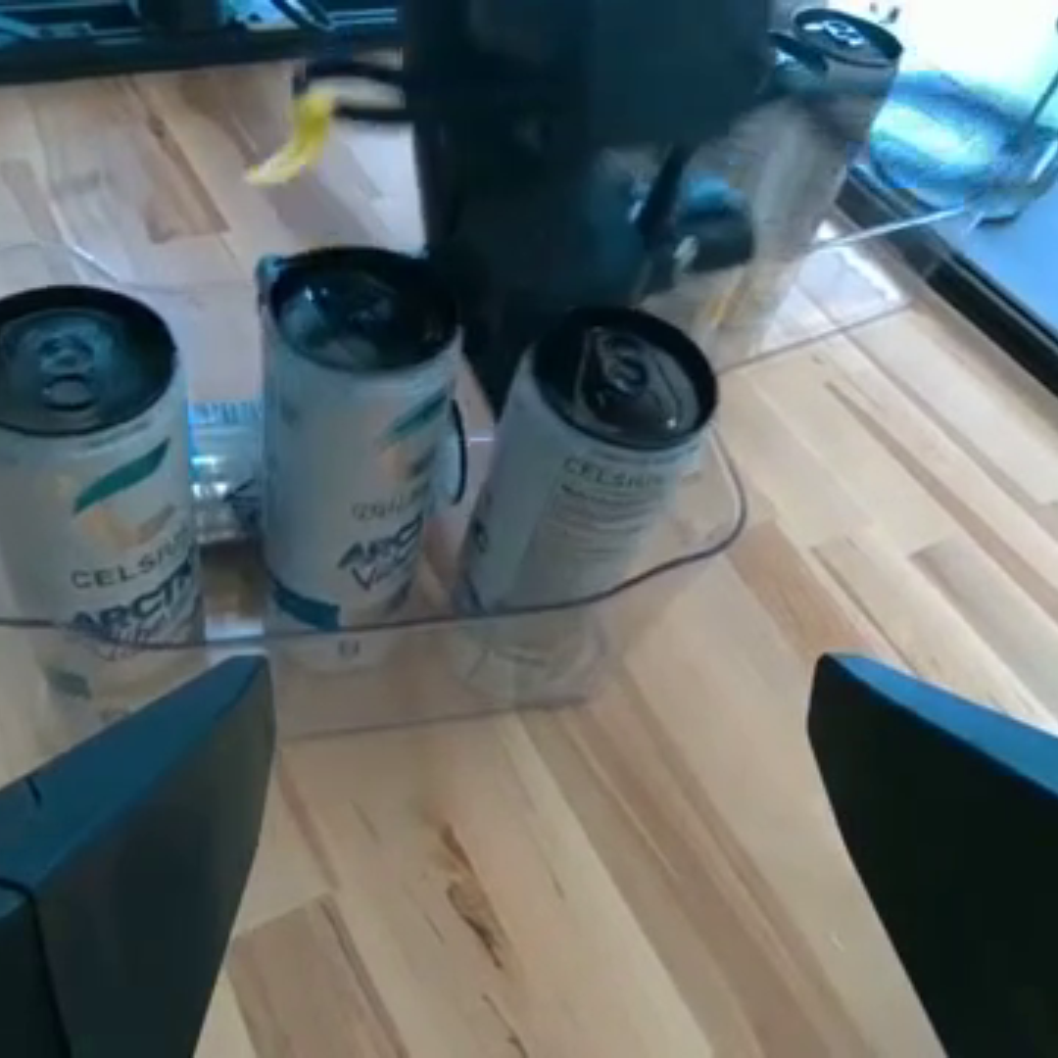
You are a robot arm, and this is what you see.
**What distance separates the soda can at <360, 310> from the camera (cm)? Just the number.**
26.2

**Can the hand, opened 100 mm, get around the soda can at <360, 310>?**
Yep

